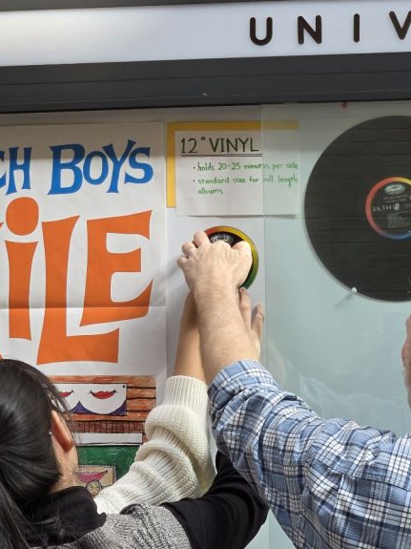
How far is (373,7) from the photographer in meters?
2.49

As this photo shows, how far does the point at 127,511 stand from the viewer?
1.60 m

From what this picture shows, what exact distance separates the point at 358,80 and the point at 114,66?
2.10 ft

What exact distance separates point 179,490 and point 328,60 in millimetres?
1197

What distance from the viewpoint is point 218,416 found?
1.71m

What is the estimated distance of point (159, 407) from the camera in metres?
2.11

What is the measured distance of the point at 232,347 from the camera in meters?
1.98

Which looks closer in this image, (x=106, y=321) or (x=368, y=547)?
(x=368, y=547)

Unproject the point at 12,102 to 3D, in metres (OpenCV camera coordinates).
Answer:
(-0.51, -0.45, 2.47)

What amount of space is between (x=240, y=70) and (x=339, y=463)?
1287 mm

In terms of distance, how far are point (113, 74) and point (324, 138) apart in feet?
1.96

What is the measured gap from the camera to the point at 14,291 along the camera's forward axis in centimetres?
256

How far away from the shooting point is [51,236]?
2.56 m

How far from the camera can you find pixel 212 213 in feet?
8.40

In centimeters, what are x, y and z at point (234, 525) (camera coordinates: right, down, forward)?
(5, 46, 167)

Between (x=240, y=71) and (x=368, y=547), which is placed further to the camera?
(x=240, y=71)

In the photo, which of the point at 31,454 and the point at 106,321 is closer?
the point at 31,454

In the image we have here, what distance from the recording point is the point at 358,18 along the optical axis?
97.9 inches

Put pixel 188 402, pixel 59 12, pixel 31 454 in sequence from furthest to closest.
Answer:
1. pixel 59 12
2. pixel 188 402
3. pixel 31 454

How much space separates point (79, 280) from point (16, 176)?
0.34 metres

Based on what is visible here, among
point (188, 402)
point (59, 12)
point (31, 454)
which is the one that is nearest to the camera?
point (31, 454)

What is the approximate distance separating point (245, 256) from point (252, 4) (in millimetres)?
662

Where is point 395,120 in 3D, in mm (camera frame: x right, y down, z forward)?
(512, -413, 2559)
